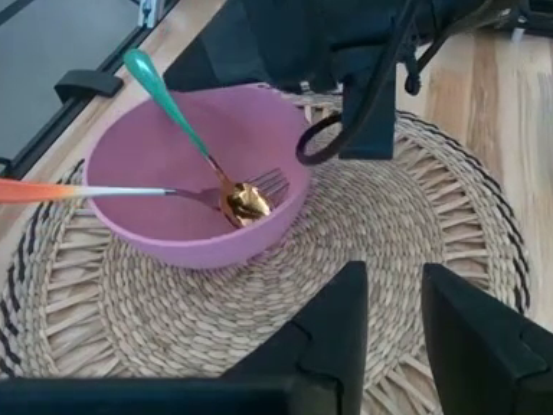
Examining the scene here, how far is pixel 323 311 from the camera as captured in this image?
0.08m

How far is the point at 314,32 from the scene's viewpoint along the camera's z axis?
218 millimetres

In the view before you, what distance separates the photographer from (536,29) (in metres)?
0.51

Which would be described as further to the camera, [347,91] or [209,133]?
[209,133]

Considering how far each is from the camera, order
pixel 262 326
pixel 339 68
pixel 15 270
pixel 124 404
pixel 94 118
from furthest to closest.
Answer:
1. pixel 94 118
2. pixel 15 270
3. pixel 262 326
4. pixel 339 68
5. pixel 124 404

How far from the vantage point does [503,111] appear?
43.4 centimetres

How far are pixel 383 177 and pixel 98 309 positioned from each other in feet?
0.76

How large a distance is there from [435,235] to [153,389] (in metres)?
0.34

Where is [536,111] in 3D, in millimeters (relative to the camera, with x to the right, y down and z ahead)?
(258, -96, 431)

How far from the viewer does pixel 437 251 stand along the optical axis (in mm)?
337

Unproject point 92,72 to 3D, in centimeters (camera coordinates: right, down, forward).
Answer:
(-18.0, -13.5, 49.8)

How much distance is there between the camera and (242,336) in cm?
31.0

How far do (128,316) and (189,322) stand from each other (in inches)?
1.58

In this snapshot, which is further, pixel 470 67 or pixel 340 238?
pixel 470 67

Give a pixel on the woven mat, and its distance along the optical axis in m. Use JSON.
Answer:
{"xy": [467, 251], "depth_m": 0.334}

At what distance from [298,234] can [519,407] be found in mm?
303

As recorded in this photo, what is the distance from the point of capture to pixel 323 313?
77 mm

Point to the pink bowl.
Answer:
[136, 234]

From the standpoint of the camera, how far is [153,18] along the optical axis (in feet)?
1.84
